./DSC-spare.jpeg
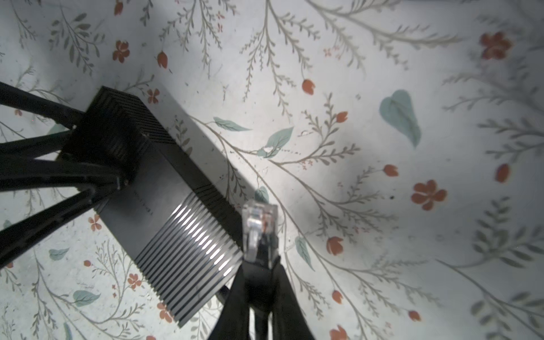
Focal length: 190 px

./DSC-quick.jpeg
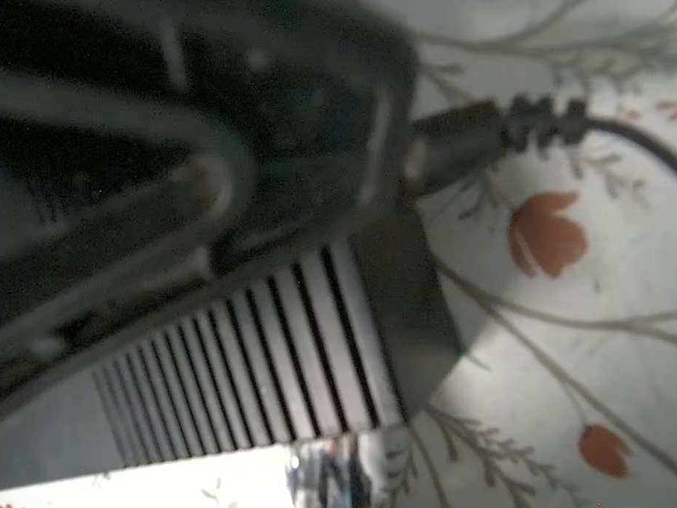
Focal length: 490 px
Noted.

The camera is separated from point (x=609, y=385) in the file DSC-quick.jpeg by 7 cm.
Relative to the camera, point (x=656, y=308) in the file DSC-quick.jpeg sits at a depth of 7 cm.
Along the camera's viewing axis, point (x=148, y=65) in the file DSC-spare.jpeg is 15 cm out.
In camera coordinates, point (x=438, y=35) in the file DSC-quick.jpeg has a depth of 8 cm.
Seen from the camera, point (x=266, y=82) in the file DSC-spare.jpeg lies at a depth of 13 cm.
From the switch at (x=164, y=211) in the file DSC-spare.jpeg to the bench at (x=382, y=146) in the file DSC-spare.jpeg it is 14 cm.
